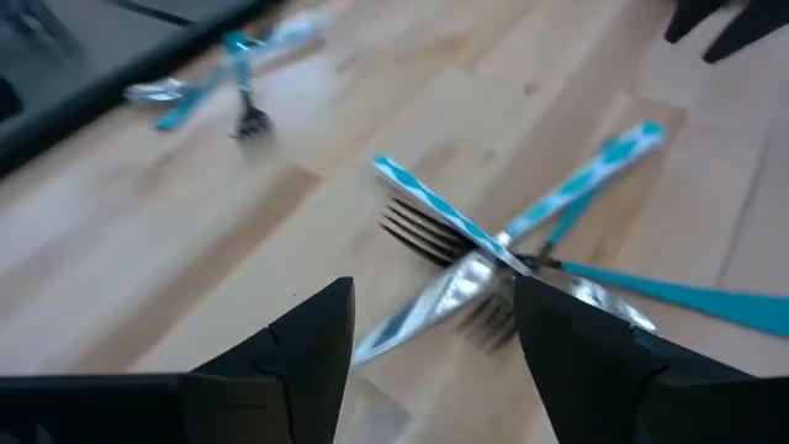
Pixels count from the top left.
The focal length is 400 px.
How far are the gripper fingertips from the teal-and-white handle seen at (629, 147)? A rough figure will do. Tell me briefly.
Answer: The distance separating the teal-and-white handle seen at (629, 147) from the fingertips is 189 mm.
